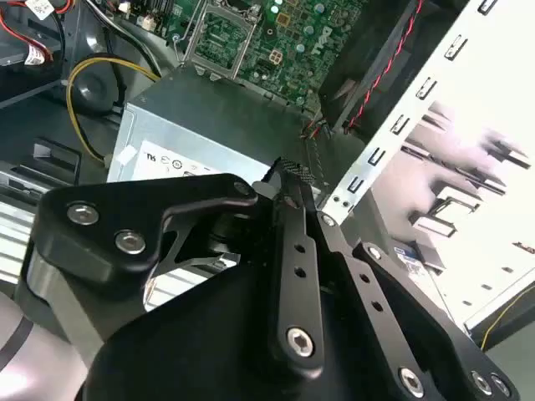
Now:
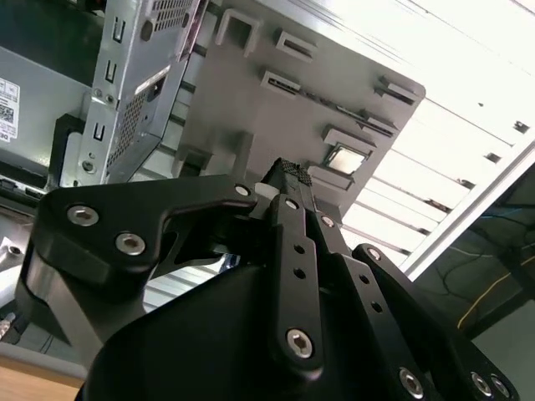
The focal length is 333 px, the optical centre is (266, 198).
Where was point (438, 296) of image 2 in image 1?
hidden
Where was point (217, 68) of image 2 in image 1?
hidden
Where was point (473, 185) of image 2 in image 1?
out of view
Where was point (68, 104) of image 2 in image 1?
hidden
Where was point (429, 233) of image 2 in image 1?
[510, 271]
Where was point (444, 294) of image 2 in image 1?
hidden
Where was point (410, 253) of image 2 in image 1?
[490, 288]
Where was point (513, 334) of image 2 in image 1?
out of view
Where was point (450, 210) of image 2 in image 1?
out of view
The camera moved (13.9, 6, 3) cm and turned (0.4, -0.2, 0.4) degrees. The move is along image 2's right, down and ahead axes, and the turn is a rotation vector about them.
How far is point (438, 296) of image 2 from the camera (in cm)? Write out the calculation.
Match in image 1: hidden, so can't triangulate
Depth by eye: about 164.5 cm
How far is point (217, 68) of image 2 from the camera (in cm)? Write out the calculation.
Match in image 1: hidden, so can't triangulate
Depth by eye: about 33.0 cm
